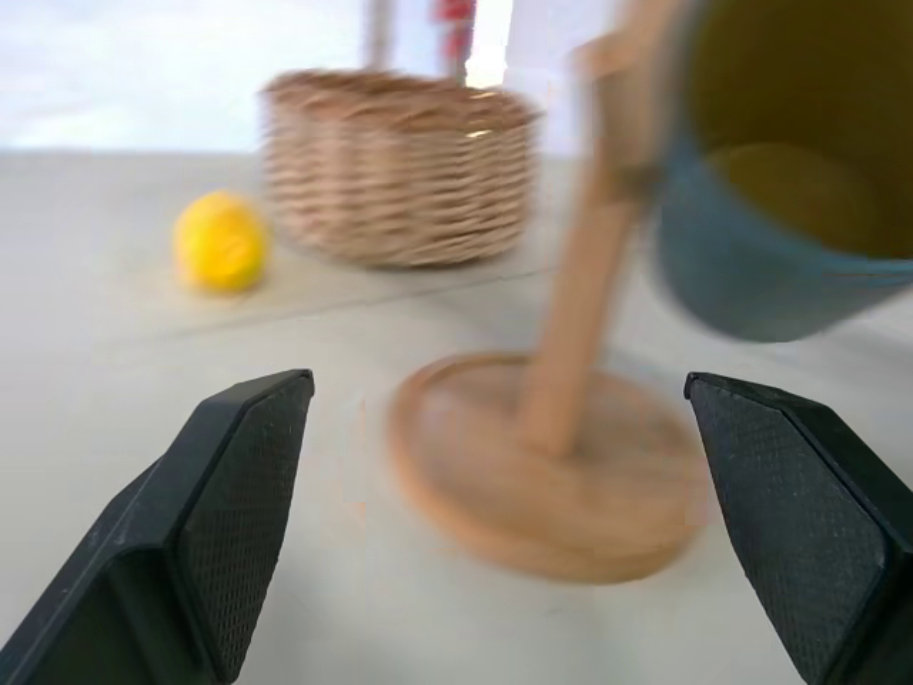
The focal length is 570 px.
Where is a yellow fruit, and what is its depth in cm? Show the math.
Pixel: (220, 231)
Opposite edges: (222, 191), (222, 291)
Size in the image = 291 - 191 = 100 px
True size ≈ 5.8 cm
Depth = focal length × true size / size in the image = 570 × 5.8 / 100 = 33.1 cm
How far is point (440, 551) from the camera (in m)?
0.189
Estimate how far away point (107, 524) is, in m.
0.060
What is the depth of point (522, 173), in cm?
40.4
